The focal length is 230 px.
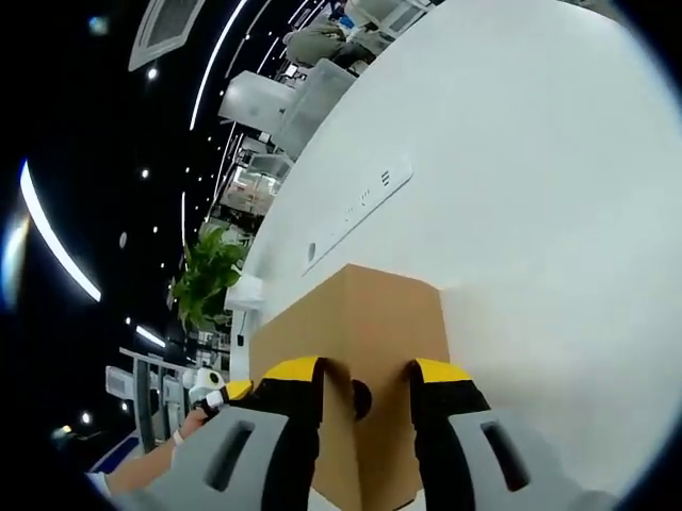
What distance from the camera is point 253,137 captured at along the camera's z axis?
4.697 meters

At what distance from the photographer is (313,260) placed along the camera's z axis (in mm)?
412

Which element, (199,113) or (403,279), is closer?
(403,279)

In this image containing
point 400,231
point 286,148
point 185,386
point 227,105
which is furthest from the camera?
point 227,105

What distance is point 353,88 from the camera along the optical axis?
1.862 feet

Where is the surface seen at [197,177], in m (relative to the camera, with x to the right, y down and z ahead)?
(-4.071, -2.093, 4.433)

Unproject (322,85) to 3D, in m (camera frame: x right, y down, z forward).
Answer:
(-0.124, -0.635, 0.637)

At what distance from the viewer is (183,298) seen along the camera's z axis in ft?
1.834

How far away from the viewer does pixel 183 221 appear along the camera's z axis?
4.590 m

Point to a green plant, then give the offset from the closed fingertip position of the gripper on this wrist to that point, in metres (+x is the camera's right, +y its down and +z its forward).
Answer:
[208, 278], offset (-0.482, 0.008, 0.474)

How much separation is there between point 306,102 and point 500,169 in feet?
2.697

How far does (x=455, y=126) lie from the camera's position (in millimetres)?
201

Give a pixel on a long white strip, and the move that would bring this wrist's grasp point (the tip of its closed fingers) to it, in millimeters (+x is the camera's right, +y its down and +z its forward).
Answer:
[357, 213], offset (-9, -121, 197)

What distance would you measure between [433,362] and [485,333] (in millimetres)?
62

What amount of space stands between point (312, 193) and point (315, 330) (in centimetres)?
46.1

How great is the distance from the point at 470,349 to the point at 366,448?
102 mm

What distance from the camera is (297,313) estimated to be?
169 millimetres

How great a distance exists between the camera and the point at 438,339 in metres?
0.148

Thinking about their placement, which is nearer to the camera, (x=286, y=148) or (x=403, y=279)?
(x=403, y=279)
